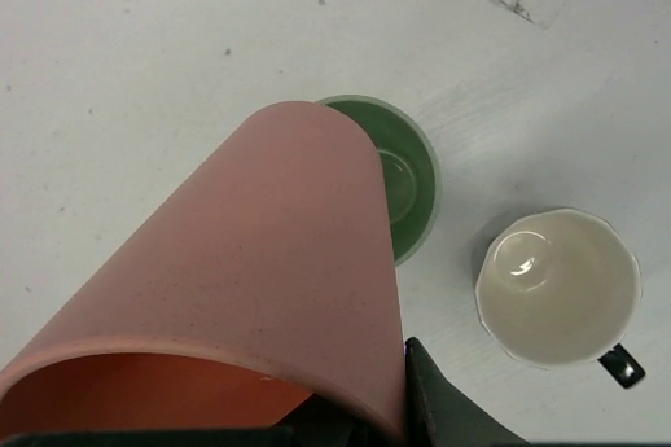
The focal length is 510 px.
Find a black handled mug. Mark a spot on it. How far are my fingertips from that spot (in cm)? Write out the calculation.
Where the fingertips would meet: pixel (390, 335), depth ~ 14.9 cm
Black handled mug: pixel (558, 281), depth ~ 35.0 cm
Forward = object depth - fingertip depth = 35.0 - 14.9 = 20.1 cm
Right of the fingertips ~ 11.4 cm
Down from the fingertips ~ -1.2 cm
Straight-line distance = sqrt(forward**2 + right**2 + down**2) = sqrt(20.1**2 + 11.4**2 + (-1.2)**2) = 23.1 cm
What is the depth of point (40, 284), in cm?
40.2
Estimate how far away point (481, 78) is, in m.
0.352
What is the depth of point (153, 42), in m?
0.365
